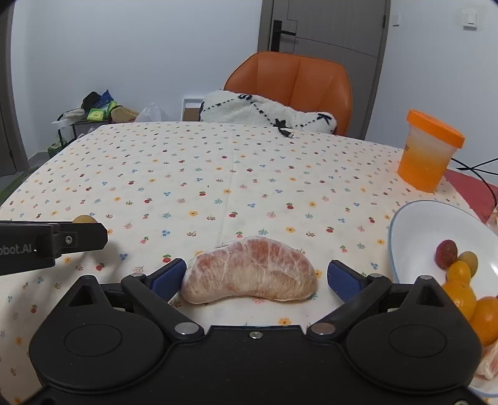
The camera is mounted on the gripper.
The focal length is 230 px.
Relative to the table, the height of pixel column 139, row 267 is 0 cm.
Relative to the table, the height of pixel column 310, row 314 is 0 cm.
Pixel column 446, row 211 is 3 cm above the table.
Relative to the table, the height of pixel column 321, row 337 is 7 cm.
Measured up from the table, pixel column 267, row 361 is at 8 cm.
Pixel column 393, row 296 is 6 cm above the table.
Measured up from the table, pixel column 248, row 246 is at 2 cm.
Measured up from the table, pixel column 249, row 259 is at 2 cm.
